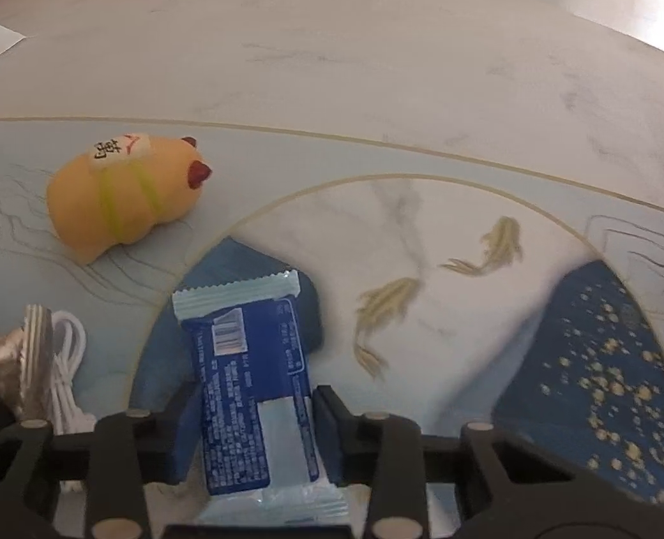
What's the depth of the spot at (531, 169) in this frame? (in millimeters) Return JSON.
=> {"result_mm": 261}
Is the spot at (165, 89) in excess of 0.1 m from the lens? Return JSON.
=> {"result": true}
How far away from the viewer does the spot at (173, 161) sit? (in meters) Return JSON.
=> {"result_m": 0.20}
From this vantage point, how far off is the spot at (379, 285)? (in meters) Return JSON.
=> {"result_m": 0.21}
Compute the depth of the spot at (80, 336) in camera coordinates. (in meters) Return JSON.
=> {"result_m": 0.18}
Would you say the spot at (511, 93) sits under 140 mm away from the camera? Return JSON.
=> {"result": false}
